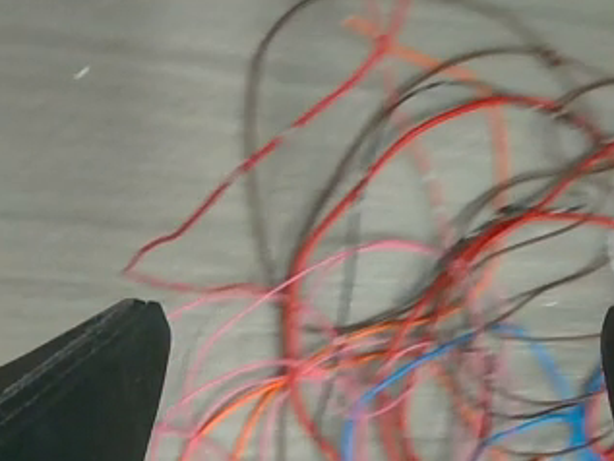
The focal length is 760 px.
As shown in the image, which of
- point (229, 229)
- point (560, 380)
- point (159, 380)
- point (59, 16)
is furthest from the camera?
point (560, 380)

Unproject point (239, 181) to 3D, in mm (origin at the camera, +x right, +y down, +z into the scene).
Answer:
(-27, -20, 312)

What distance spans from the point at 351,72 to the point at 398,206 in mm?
59

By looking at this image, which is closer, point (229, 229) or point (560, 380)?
point (229, 229)

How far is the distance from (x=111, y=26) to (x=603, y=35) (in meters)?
0.209

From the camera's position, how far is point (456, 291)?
33.3 centimetres

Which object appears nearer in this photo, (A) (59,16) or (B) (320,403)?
(A) (59,16)

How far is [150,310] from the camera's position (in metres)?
0.145

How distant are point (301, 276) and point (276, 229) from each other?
0.022 meters

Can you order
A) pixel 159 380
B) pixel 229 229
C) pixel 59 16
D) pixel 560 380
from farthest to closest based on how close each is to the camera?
pixel 560 380
pixel 229 229
pixel 59 16
pixel 159 380

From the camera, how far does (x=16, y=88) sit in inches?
11.54

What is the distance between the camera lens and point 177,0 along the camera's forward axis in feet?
0.975

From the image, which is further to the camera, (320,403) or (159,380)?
(320,403)

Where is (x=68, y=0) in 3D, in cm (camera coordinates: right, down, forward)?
(-8.7, -8.5, 29.1)

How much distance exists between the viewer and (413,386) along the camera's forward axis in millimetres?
337

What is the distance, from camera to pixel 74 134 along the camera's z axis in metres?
0.299

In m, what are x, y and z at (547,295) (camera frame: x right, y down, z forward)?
(0.111, 0.030, 0.343)

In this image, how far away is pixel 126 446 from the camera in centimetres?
13.1

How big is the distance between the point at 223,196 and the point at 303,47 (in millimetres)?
68

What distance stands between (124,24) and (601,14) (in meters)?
0.203

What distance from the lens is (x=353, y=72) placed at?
31.2 cm

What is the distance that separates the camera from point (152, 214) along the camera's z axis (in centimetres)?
30.8
